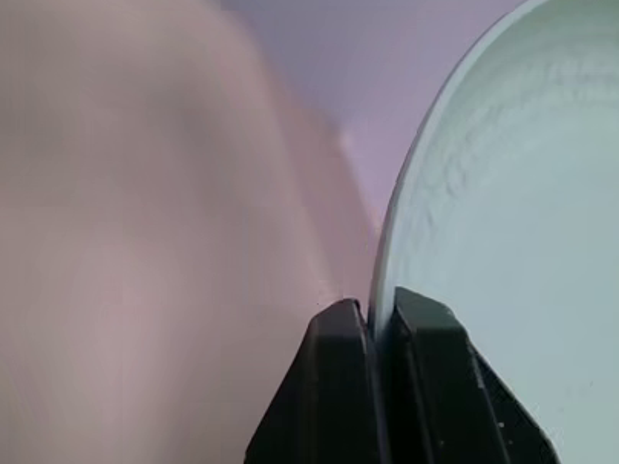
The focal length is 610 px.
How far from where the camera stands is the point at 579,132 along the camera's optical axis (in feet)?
0.474

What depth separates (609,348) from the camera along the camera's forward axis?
0.430ft

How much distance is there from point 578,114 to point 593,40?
0.017 m

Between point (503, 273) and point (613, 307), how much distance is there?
0.030 meters

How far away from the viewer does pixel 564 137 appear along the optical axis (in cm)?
14.2

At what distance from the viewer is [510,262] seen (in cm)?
12.9

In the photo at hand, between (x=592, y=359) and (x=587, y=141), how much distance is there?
52 millimetres

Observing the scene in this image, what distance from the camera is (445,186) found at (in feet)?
0.413

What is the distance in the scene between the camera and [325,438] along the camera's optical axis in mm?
62

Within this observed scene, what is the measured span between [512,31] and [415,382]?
8.5 cm

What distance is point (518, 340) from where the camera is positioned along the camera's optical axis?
0.123 m

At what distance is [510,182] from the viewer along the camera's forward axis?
134mm

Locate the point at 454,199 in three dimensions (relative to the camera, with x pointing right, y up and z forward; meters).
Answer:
(0.030, 0.007, 0.127)

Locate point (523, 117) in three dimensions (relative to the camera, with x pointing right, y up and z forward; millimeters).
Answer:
(48, 25, 137)

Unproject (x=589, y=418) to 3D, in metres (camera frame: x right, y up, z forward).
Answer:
(0.059, -0.039, 0.123)

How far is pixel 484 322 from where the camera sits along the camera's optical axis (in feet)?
0.402
